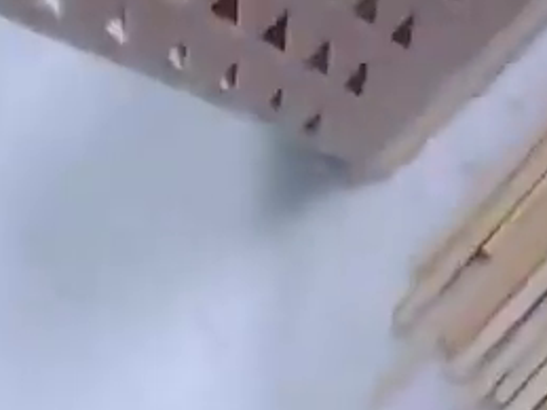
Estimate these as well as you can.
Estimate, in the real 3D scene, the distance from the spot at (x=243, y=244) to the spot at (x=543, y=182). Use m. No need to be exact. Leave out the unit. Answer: 0.10
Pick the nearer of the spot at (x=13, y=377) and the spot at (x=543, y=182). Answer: spot at (x=543, y=182)
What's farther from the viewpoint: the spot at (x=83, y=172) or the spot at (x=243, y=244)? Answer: spot at (x=83, y=172)
